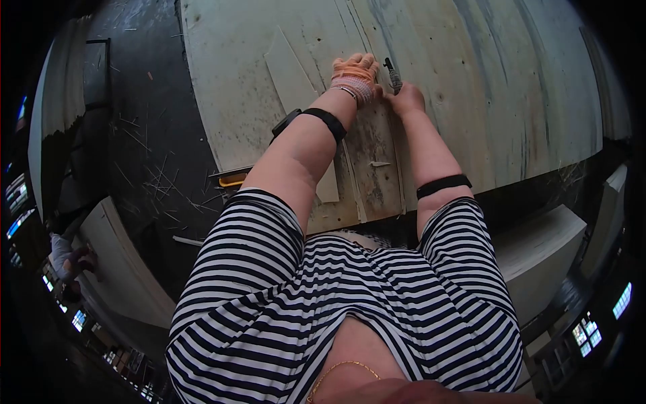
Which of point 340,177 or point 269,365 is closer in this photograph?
point 269,365

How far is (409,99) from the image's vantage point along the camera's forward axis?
0.351 metres

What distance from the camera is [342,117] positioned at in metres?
0.309

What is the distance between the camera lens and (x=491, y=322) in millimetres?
129

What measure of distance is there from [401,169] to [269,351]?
1.644 feet

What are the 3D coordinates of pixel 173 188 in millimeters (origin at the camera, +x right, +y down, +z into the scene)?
(-1183, -157, 1300)

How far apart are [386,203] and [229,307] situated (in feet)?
1.561

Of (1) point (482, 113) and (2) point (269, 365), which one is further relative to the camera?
(1) point (482, 113)

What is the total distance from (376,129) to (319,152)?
0.252 m

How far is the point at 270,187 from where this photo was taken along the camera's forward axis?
0.764 ft

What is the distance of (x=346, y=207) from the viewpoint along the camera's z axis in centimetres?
55.4

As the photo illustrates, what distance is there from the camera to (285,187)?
238 millimetres

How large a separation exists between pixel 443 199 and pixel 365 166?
0.857 ft

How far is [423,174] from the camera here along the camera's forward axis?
0.303 metres

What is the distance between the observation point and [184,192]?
1316 millimetres

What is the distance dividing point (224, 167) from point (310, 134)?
366mm

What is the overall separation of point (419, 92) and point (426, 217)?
27.3cm

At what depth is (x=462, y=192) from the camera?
0.847 feet

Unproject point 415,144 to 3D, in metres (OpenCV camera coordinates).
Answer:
(0.159, -0.111, 0.327)

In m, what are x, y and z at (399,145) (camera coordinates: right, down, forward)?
(0.187, -0.157, 0.481)
